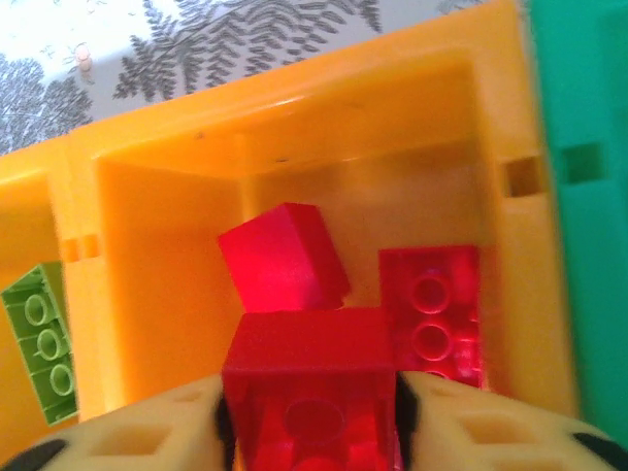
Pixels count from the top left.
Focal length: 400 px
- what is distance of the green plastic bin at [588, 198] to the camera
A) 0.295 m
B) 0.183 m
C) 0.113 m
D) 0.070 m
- D)
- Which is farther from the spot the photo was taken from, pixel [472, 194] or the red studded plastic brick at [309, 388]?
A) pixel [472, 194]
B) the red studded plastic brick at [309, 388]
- A)
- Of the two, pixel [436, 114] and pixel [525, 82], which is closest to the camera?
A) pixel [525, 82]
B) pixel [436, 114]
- A)
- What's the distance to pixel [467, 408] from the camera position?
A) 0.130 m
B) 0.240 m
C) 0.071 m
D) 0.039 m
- C)
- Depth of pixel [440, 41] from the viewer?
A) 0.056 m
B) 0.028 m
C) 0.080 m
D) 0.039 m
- C)
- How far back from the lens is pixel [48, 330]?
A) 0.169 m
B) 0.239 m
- A)
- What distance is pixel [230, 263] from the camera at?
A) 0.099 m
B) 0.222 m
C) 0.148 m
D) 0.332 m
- C)
